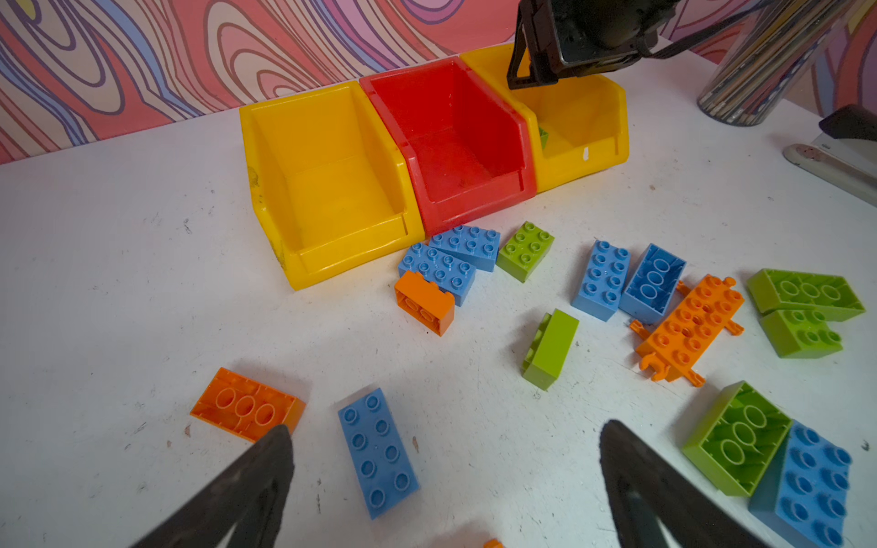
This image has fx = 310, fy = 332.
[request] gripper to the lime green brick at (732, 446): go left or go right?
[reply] right
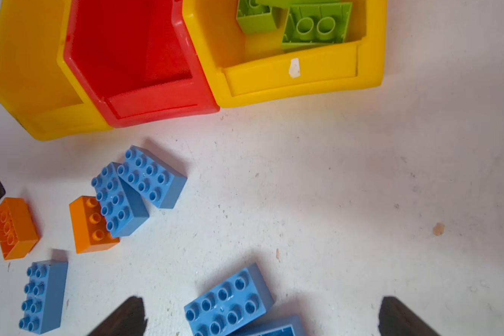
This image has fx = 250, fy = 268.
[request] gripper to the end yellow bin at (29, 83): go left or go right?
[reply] left
